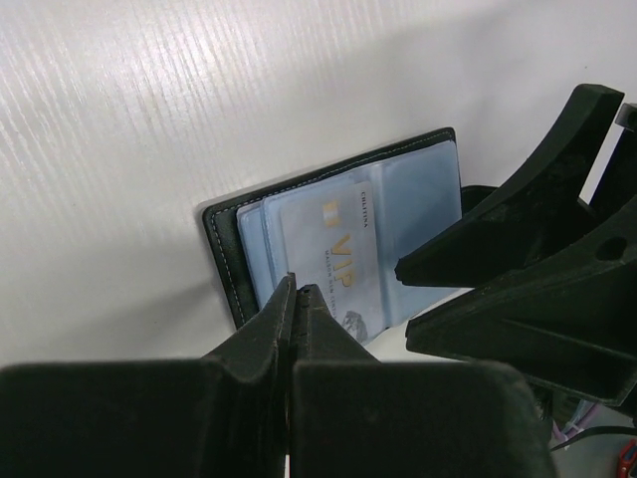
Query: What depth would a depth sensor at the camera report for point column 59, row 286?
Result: 132mm
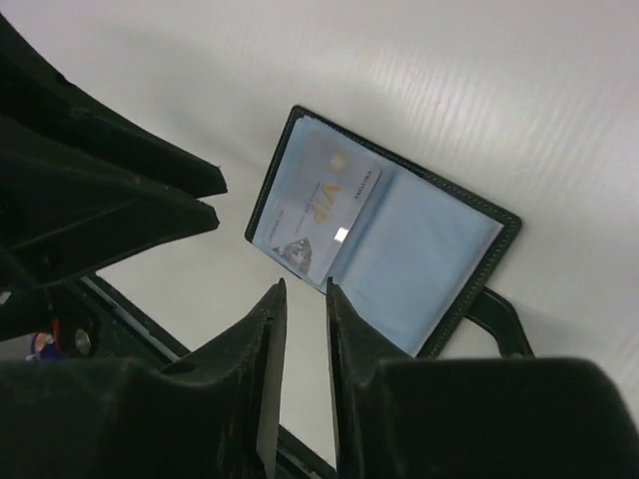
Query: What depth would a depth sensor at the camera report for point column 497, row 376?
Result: 33mm
